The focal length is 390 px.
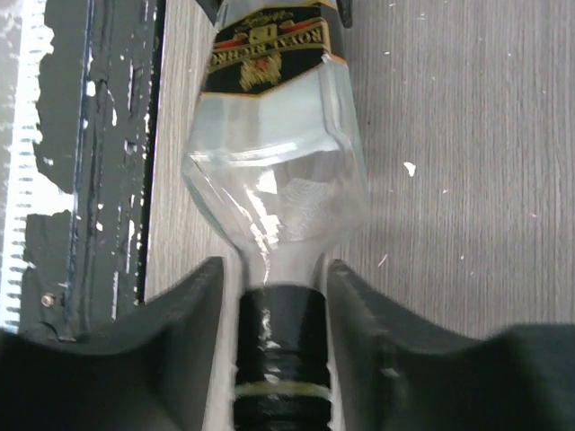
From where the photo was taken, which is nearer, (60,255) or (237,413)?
(237,413)

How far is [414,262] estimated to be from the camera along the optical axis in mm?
261

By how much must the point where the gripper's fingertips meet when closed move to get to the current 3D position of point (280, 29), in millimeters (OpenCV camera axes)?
(3, -99, 15)

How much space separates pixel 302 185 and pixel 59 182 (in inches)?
10.27

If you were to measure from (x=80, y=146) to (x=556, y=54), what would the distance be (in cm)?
35.1

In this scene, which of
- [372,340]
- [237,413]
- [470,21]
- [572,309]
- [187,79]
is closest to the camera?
[372,340]

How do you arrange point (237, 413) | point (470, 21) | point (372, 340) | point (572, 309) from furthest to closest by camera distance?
point (470, 21) > point (572, 309) > point (237, 413) > point (372, 340)

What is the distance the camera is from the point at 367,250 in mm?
267

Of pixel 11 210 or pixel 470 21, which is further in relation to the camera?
pixel 11 210

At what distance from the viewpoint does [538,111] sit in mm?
252

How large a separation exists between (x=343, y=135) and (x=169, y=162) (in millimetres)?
195

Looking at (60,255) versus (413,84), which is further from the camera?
(60,255)

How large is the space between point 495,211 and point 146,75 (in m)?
0.274

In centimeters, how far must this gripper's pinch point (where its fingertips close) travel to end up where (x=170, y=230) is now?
16.9

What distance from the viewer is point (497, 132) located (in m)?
0.256

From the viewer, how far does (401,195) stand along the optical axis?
265 millimetres

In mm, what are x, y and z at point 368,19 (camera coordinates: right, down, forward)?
(58, -139, 276)

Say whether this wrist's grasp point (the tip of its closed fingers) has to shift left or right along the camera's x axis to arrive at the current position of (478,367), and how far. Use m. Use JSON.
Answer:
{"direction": "right", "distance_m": 0.027}

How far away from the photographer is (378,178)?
269mm

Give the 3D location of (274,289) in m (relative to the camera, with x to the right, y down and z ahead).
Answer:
(-0.004, 0.024, 0.128)

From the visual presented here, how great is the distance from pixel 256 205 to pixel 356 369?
0.209 feet

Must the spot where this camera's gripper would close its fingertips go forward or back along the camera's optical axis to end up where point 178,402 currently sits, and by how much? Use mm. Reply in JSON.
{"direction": "back", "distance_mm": 63}

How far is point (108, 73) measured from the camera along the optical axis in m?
0.312

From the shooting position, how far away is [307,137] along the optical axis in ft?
0.450

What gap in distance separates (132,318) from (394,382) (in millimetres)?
58

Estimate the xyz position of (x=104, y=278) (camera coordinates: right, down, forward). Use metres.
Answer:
(-0.144, 0.050, 0.302)

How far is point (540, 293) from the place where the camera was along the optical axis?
245mm
